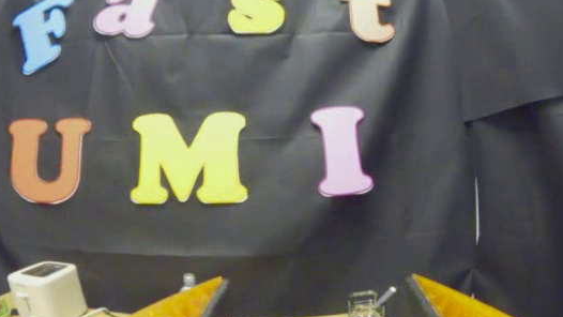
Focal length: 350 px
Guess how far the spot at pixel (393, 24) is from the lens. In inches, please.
The camera is 44.2 inches from the spot at pixel (393, 24).
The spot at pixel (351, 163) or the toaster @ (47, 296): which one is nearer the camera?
It looks like the toaster @ (47, 296) is nearer.
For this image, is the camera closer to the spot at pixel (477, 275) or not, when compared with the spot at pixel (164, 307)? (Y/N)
N
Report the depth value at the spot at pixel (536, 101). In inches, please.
Maybe 28.4 inches.
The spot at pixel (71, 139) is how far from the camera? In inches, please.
37.8 inches from the camera.
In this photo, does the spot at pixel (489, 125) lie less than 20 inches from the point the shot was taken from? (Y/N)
N
